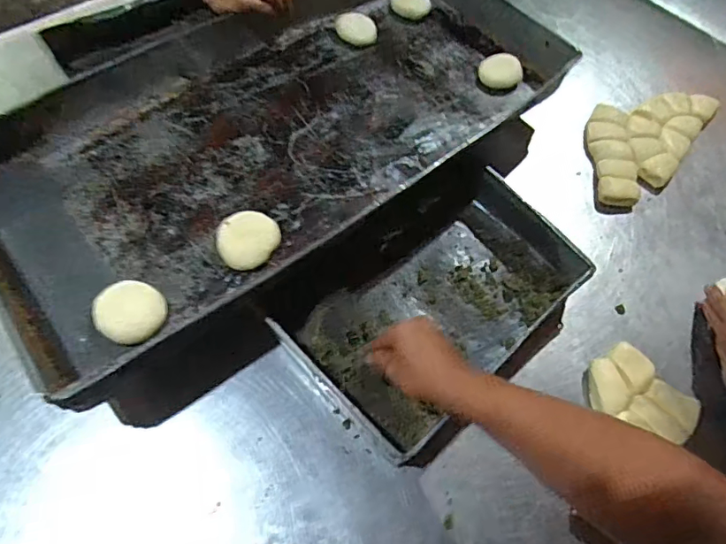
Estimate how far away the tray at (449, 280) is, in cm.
63.5
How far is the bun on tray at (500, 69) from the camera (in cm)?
79.0
